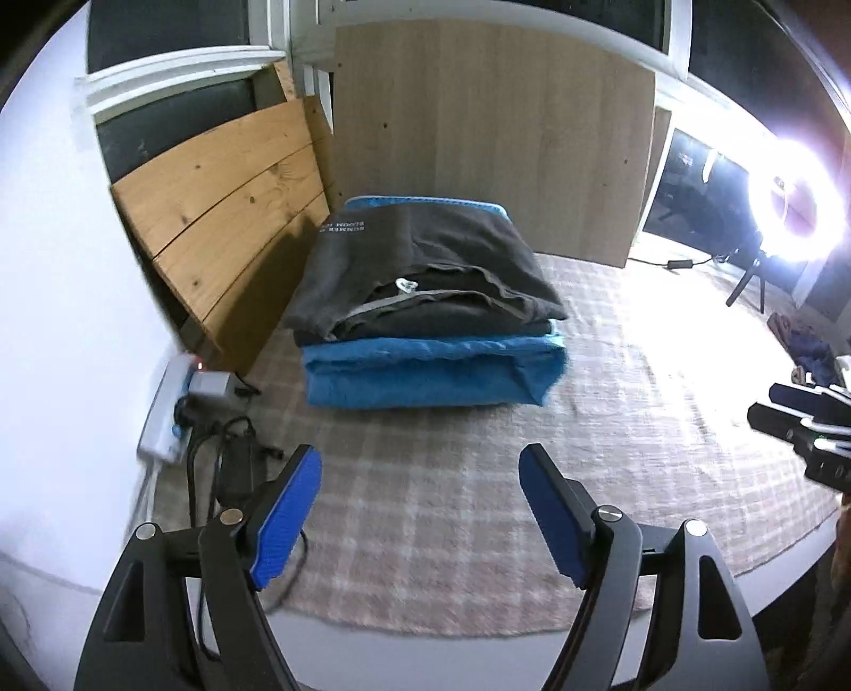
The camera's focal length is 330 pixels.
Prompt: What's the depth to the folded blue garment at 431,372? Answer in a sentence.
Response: The folded blue garment at 431,372 lies at roughly 29.2 cm from the camera.

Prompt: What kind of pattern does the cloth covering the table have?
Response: A checked, plaid-like pattern

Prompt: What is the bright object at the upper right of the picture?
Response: A lit ring light

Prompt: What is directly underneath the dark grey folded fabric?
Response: A folded blue cloth

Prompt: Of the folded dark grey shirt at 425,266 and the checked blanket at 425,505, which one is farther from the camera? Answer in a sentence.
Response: Between the checked blanket at 425,505 and the folded dark grey shirt at 425,266, the object deeper in the scene is the folded dark grey shirt.

